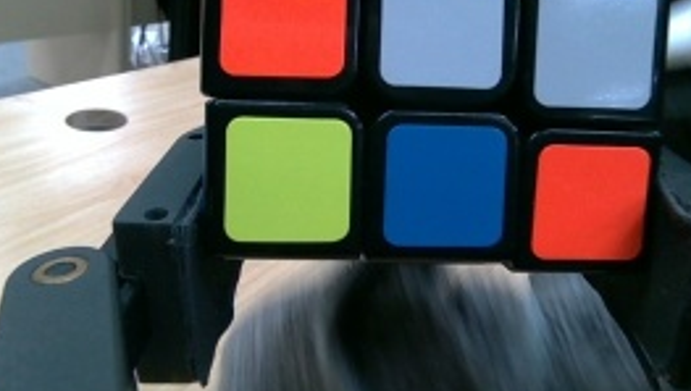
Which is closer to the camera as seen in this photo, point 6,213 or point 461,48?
point 461,48

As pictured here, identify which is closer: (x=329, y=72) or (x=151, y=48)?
(x=329, y=72)

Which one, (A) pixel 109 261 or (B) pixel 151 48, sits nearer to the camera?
(A) pixel 109 261

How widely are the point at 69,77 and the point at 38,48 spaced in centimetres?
14.6

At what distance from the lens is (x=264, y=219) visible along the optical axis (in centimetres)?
8.0

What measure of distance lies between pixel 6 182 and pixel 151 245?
364mm

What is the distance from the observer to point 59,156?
421 millimetres

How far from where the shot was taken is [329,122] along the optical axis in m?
0.08

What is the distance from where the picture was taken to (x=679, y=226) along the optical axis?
0.08 m

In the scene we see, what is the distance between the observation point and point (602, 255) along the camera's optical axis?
0.273ft

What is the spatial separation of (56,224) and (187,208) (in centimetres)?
30.9

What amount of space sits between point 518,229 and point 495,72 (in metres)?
0.02

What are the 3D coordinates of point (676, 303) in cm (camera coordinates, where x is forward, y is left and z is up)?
(7.8, -4.5, -1.5)

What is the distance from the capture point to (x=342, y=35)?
7.5 centimetres

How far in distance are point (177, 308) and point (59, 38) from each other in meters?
1.88

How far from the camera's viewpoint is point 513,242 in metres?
0.08

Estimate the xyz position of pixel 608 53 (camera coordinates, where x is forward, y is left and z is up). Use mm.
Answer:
(77, -36, 20)

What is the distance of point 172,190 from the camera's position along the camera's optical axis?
0.273 feet

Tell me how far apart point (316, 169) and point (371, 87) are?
0.044ft

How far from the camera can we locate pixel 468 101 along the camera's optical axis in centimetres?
7.7

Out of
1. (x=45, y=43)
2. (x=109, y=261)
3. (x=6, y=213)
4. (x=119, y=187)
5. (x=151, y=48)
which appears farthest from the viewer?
(x=151, y=48)

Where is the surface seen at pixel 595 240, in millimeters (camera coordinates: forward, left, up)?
(83, -36, -6)

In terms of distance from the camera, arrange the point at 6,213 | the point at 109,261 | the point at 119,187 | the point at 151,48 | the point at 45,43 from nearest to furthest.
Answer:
the point at 109,261
the point at 6,213
the point at 119,187
the point at 45,43
the point at 151,48
